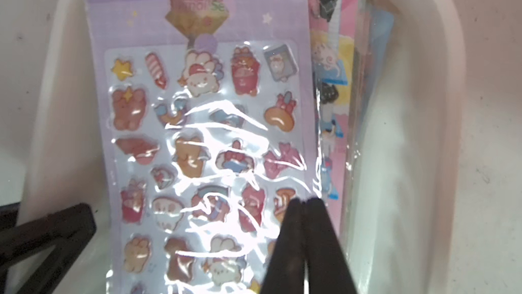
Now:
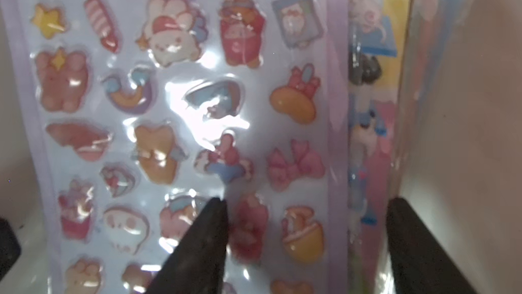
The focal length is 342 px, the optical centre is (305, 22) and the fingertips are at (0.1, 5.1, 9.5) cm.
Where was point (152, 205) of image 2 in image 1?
[186, 194]
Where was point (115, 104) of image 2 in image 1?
[162, 123]
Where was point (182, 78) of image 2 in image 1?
[206, 104]
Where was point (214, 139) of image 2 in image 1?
[228, 145]
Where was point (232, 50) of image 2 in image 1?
[239, 84]
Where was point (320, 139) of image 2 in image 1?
[298, 141]
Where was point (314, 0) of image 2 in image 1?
[290, 51]
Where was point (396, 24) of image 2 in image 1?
[346, 64]
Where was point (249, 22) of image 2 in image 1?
[250, 66]
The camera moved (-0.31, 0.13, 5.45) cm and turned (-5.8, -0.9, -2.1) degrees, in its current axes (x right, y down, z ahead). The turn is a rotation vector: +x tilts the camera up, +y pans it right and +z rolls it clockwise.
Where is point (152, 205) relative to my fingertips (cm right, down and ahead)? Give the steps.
Match in image 1: (186, 194)
Lens distortion: small, but non-square pixels can throw off triangulation
Depth by eye ≈ 10.6 cm
Right of the camera ≈ -4.7 cm
Down from the camera ≈ 5.3 cm
From the fingertips = (right, down, depth) - fingertips = (-4.7, 5.3, 10.6) - (0.1, 5.1, 9.5) = (-4.8, 0.2, 1.1) cm
Would closing now pinch that exact spot? maybe
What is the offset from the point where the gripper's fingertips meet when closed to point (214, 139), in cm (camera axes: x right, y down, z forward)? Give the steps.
Match in image 1: (228, 145)
Lens distortion: small, but non-square pixels can throw off triangulation
Depth by eye ≈ 10.0 cm
Right of the camera ≈ -2.7 cm
Down from the camera ≈ 3.2 cm
From the fingertips = (right, down, depth) - fingertips = (-2.7, 3.2, 10.0) - (0.1, 5.1, 9.5) = (-2.8, -1.9, 0.5) cm
Would closing now pinch that exact spot? maybe
